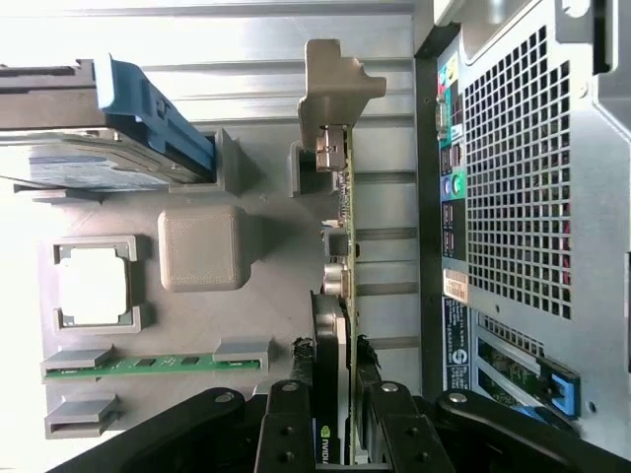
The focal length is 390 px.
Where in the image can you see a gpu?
(333, 83)

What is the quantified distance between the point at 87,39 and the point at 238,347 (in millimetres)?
239

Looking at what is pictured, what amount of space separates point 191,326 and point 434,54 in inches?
9.71

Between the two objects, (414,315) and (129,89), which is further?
(414,315)

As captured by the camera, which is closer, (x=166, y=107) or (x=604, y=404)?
(x=604, y=404)

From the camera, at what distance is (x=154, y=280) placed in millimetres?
268

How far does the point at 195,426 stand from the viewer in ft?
0.286

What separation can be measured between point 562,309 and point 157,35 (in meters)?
0.293

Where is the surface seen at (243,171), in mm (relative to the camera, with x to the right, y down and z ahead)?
(-50, -48, 272)

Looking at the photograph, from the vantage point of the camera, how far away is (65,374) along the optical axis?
0.243 metres

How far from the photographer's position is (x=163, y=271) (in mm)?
132

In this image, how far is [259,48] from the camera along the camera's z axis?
27.1cm

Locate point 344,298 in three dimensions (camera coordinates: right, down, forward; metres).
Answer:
(0.011, 0.022, 0.149)

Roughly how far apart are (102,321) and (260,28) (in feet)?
0.748

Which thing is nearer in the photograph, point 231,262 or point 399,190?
point 231,262

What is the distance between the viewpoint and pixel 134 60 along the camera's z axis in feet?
0.886

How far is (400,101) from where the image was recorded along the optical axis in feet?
0.904

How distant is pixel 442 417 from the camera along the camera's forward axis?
9.6 cm
